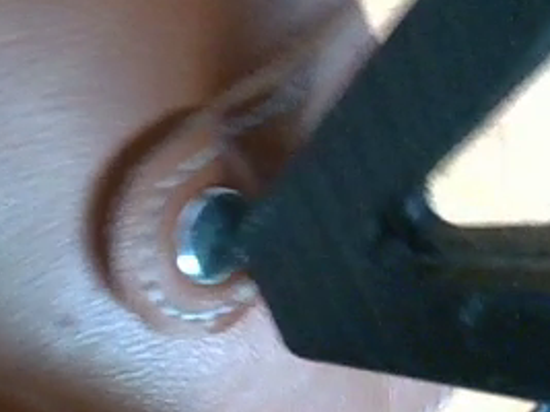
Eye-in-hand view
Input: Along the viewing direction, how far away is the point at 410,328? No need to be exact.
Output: It's roughly 3 in from the lens.
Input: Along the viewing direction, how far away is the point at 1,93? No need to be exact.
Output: It's roughly 3 in from the lens.
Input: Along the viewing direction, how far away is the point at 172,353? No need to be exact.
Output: It's roughly 4 in from the lens.
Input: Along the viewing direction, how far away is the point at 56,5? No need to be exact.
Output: It's roughly 3 in from the lens.
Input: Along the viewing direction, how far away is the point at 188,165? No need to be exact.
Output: It's roughly 4 in from the lens.
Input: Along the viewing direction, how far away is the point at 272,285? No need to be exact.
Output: It's roughly 3 in from the lens.
